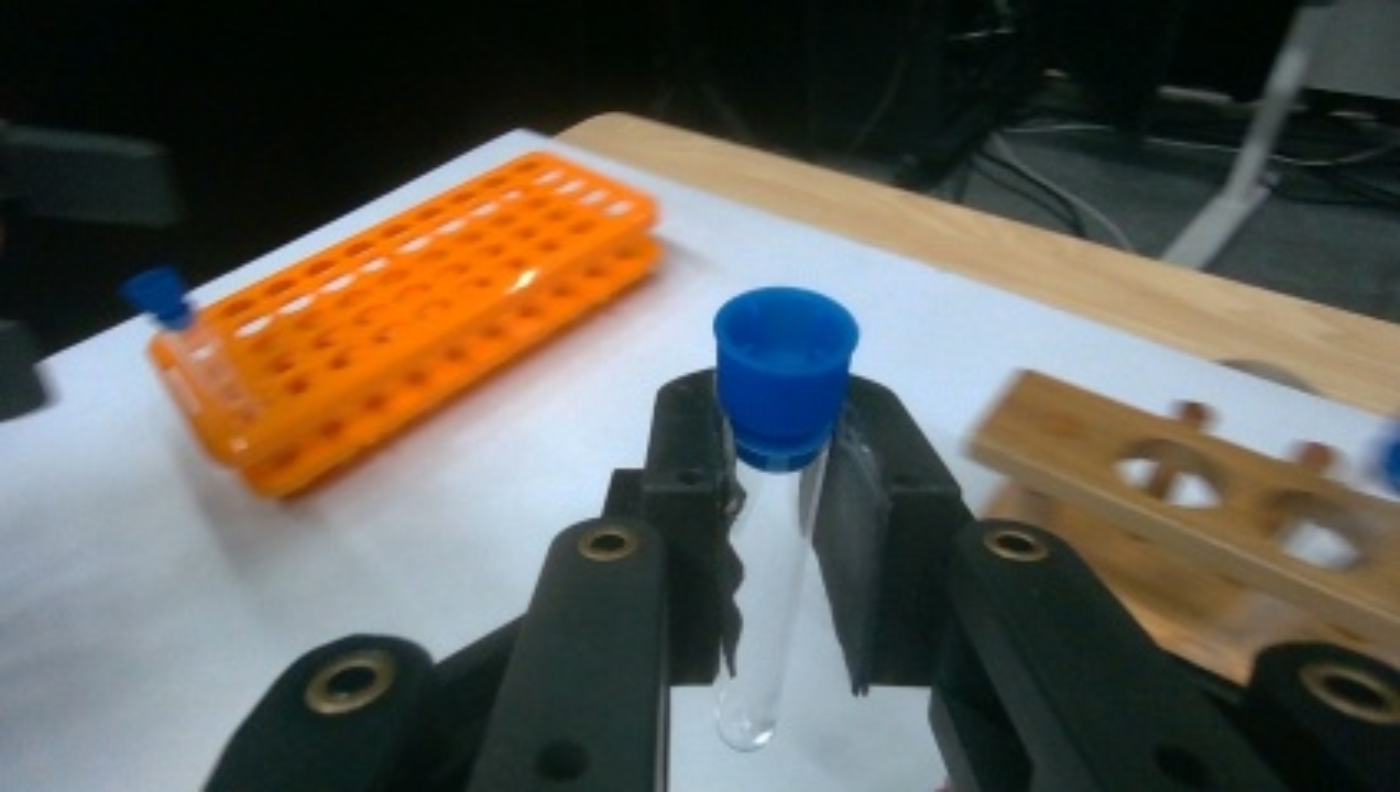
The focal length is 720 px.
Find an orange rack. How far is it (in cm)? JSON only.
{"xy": [430, 311], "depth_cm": 34.7}
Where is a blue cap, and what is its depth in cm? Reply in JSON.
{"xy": [787, 391], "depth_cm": 6.9}
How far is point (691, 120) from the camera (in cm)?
160.0
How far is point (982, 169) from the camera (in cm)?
171.7
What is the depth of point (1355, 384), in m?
0.322
